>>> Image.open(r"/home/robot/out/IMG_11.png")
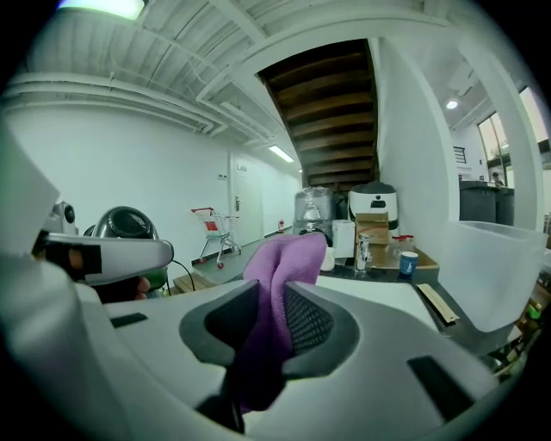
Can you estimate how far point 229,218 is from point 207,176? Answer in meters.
approx 0.88 m

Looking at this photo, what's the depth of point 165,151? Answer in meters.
That's 1.38 m.

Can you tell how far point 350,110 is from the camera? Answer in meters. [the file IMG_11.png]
1.25 m, roughly.

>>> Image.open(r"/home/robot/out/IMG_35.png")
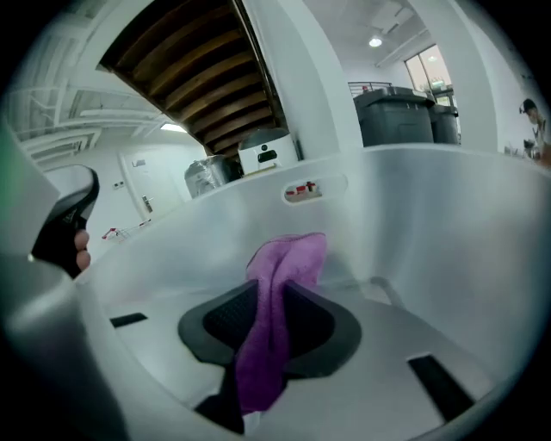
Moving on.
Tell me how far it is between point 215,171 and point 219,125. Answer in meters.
roughly 1.03 m

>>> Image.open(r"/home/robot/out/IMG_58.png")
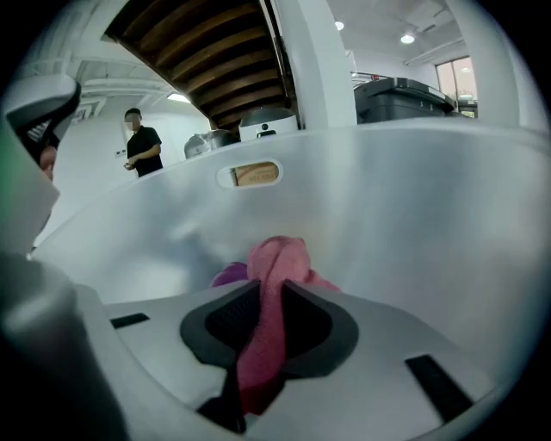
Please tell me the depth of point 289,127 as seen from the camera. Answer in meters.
Estimated at 0.92 m.

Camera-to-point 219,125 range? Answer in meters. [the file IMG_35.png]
About 1.64 m from the camera.

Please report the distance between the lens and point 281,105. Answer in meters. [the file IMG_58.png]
Estimated at 1.57 m.

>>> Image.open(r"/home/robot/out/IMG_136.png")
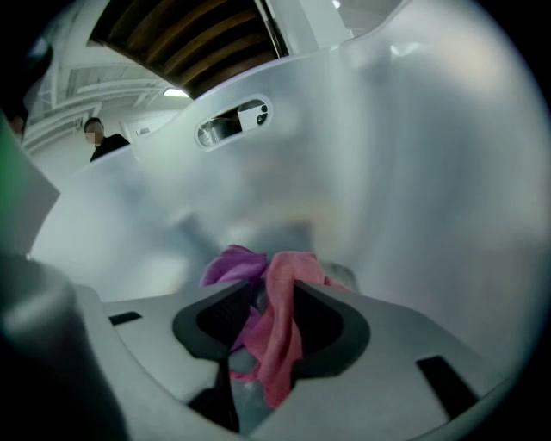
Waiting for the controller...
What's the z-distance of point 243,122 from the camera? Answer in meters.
Its depth is about 0.91 m.

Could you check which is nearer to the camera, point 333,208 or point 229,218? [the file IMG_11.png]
Point 333,208.

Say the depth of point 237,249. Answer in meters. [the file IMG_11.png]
2.52 m.

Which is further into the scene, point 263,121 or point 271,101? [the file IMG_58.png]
That's point 271,101.

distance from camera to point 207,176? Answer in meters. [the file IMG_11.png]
Roughly 2.01 m from the viewpoint.

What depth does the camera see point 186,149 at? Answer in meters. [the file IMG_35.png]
That's 2.91 m.

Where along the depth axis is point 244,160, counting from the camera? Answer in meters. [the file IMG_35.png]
Maybe 1.10 m.

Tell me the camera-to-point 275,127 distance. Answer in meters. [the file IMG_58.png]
0.90 m from the camera.

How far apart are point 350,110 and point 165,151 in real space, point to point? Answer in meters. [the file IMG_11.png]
Somewhere around 2.53 m.

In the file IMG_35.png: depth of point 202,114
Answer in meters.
1.36 m or so.

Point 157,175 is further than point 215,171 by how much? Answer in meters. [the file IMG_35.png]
That's about 0.79 m.

